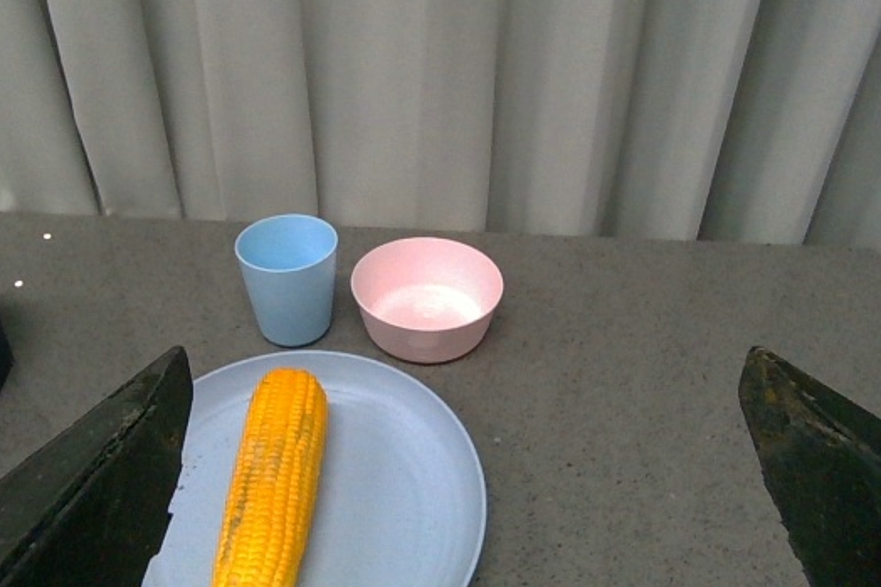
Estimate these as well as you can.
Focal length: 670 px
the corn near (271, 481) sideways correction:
3.1in to the left.
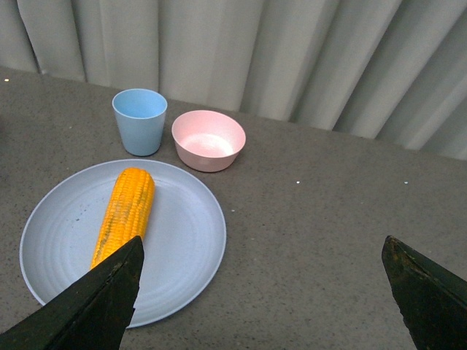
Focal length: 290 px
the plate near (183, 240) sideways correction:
2.9in to the left.
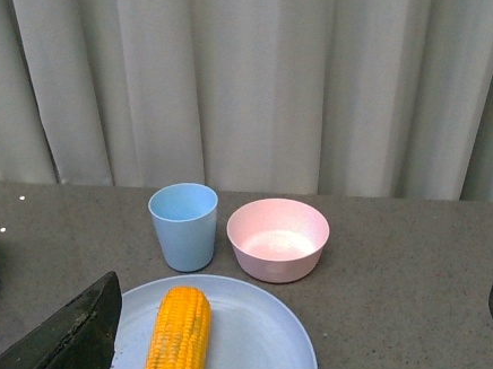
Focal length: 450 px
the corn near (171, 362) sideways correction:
3.2in to the left.
